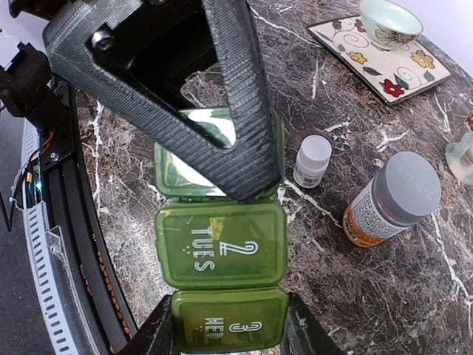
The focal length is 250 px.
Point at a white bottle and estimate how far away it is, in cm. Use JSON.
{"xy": [314, 153], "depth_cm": 22.1}
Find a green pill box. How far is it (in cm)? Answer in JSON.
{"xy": [214, 322], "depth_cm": 7.9}
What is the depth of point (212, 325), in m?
0.080
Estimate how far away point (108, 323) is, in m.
0.223
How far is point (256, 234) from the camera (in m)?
0.079
